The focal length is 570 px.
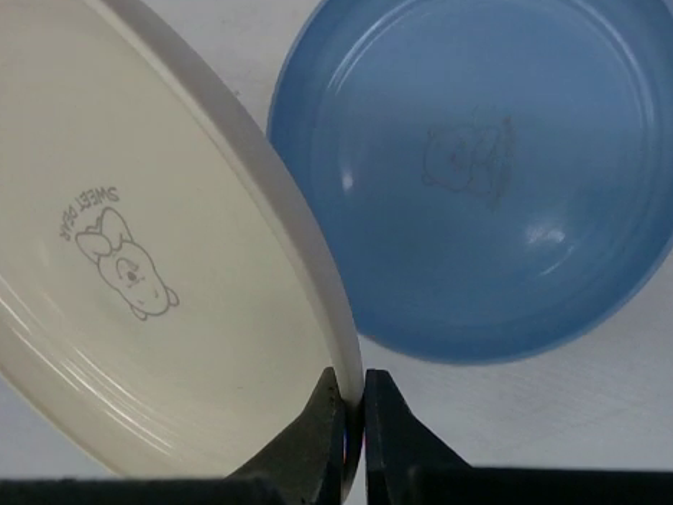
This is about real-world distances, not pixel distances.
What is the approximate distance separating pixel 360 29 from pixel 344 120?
0.044 metres

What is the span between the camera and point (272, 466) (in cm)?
8.1

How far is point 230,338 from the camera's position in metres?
0.173

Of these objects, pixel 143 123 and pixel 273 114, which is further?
pixel 273 114

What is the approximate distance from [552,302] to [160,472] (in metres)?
0.179

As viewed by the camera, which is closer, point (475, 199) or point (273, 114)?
point (475, 199)

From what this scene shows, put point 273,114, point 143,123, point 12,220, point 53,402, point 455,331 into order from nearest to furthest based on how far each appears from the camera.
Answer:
point 143,123 < point 12,220 < point 53,402 < point 455,331 < point 273,114

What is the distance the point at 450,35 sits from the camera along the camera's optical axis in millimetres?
270

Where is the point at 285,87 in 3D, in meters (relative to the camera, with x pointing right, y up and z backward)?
(-0.026, 0.084, -0.295)

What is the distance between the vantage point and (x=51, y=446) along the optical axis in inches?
17.62

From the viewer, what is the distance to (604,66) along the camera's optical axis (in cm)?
23.7

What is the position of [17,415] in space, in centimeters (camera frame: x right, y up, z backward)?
(-25.8, -13.2, -45.7)

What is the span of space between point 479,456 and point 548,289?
0.395 ft

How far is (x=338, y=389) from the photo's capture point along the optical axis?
0.122 meters

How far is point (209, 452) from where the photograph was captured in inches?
7.90

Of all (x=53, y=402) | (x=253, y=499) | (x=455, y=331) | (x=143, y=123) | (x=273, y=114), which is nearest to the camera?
(x=253, y=499)

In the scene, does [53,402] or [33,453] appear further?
[33,453]

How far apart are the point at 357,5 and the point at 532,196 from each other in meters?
0.127

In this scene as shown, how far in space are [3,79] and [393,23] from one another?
182 mm

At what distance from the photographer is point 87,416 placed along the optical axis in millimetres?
219

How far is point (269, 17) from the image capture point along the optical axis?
330 mm

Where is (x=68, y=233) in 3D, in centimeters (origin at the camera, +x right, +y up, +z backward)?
(-8.7, 0.6, -18.7)

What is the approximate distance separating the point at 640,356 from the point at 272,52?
0.259 m
